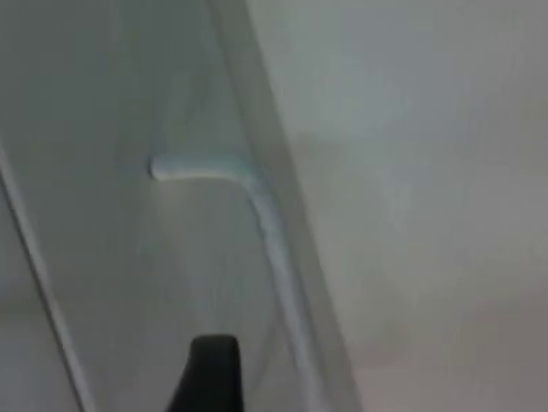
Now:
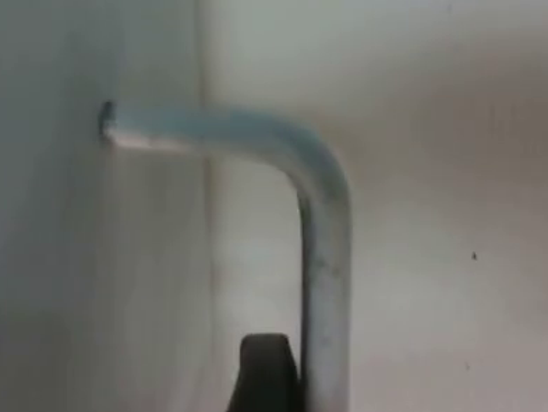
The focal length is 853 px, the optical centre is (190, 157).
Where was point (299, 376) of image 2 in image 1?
on the gripper
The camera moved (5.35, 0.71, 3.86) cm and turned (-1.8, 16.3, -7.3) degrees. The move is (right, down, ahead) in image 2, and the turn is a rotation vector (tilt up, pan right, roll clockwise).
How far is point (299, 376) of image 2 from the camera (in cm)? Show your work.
In image 1: it moves with the camera, so can't triangulate
Depth ≈ 10.6 cm
